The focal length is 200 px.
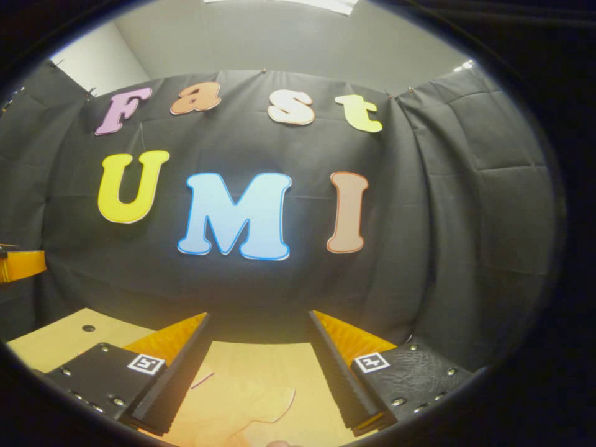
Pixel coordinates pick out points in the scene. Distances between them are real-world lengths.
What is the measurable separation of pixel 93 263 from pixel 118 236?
0.630 feet

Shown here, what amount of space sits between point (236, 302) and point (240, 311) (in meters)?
0.043

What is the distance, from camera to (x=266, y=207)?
626 mm

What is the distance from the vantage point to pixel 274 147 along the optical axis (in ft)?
2.262

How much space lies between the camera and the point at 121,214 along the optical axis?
1.608 ft

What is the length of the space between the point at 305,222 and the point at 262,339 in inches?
19.21

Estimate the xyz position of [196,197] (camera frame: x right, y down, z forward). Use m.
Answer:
(-0.329, -0.102, 0.587)

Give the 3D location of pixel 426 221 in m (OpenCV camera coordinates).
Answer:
(0.584, -0.012, 0.762)

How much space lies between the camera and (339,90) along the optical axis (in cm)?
88.7

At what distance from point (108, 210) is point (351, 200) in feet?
2.957

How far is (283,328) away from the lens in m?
0.599

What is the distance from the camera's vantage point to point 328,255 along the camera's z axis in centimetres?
65.5

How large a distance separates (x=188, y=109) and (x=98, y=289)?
3.174ft

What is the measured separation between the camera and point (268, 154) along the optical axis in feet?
2.228

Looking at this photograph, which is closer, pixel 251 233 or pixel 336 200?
pixel 251 233

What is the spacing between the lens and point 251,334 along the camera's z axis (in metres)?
0.572

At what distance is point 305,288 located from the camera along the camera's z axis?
627 mm

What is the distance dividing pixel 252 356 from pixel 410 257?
2.331 feet

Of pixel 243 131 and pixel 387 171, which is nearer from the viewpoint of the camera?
pixel 243 131

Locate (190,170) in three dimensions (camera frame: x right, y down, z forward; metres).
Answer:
(-0.369, -0.218, 0.602)

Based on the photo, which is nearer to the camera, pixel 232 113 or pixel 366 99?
pixel 232 113
